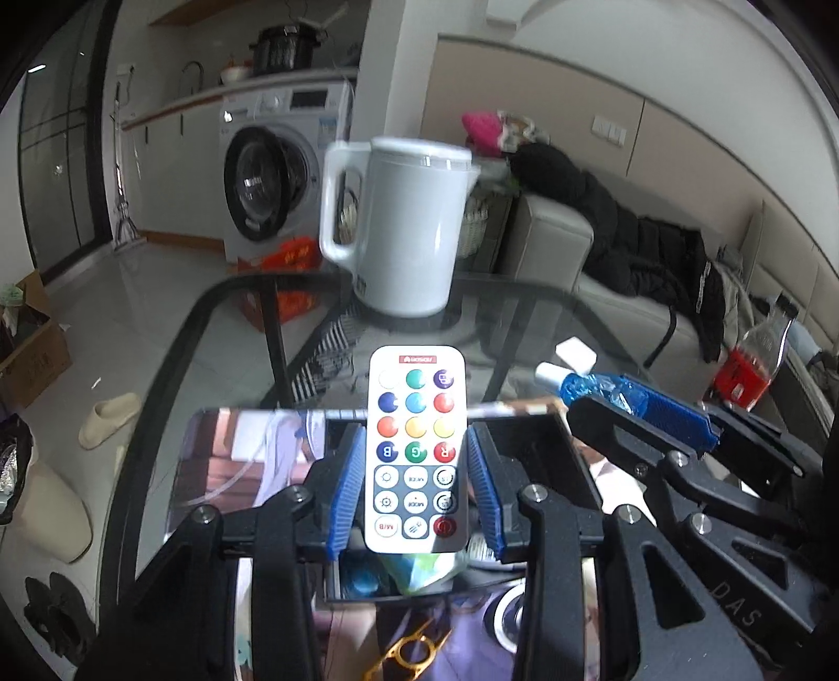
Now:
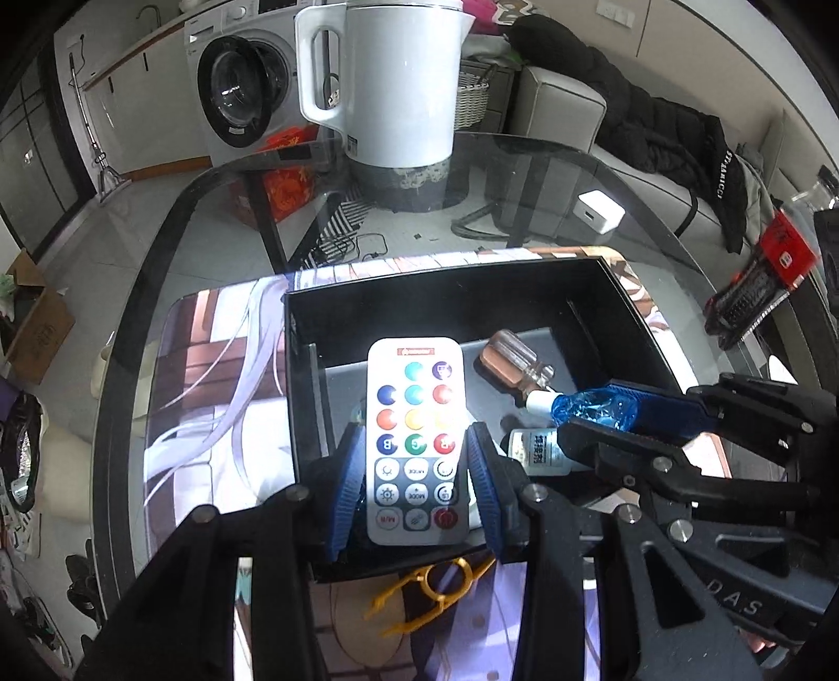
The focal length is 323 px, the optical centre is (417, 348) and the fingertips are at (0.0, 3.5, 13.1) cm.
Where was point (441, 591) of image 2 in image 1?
[412, 661]
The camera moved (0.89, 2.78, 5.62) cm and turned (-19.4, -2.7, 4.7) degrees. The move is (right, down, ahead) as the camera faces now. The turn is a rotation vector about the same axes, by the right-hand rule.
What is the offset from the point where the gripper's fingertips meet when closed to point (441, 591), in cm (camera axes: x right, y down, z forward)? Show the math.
Match in image 1: (412, 661)
Lens distortion: too large to triangulate
Depth by eye ≈ 13.2 cm
Right of the camera ≈ 1.2 cm
Down from the camera ≈ 12.6 cm
Offset = (right, down, depth) - fingertips = (1.2, 12.6, 13.2) - (0.0, 3.5, 13.1) = (1.2, 9.1, 0.1) cm
If I closed now, would that point be between the fingertips? no
